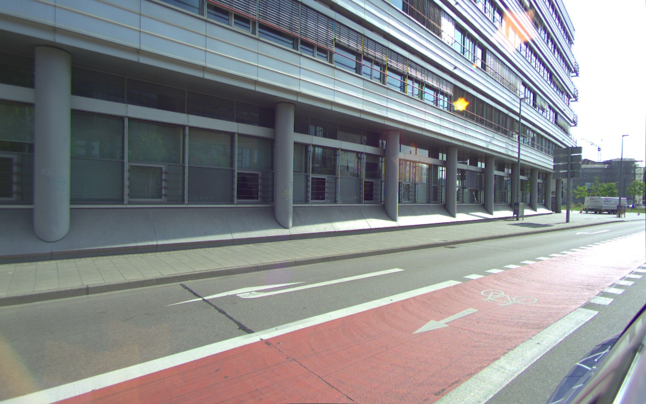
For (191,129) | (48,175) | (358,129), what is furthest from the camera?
(358,129)

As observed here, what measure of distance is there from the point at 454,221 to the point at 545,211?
2027 centimetres

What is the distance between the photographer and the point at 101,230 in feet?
25.3

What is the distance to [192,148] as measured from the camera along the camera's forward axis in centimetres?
993

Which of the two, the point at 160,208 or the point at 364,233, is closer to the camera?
the point at 160,208

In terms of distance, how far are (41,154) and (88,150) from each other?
53.8 inches

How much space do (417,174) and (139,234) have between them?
1392 cm

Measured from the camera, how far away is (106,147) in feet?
27.9

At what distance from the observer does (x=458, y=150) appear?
69.2 ft

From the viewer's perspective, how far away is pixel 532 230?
661 inches

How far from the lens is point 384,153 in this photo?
15172mm

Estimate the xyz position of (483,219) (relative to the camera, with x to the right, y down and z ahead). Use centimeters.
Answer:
(1059, 129, 2139)

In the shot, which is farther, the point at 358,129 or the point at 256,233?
the point at 358,129

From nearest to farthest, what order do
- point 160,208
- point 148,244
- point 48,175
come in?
point 48,175
point 148,244
point 160,208

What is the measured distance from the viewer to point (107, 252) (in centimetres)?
758

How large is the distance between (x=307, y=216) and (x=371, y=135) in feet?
17.6

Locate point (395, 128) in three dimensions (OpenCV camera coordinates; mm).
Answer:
(3409, -2977, 14736)

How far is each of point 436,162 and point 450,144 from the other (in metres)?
1.39

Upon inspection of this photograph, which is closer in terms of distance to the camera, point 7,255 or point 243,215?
point 7,255

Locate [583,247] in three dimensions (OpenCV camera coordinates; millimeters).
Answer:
(9029, 1607, 11398)

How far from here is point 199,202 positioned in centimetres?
979

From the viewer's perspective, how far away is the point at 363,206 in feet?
46.4

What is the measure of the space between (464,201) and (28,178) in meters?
21.4
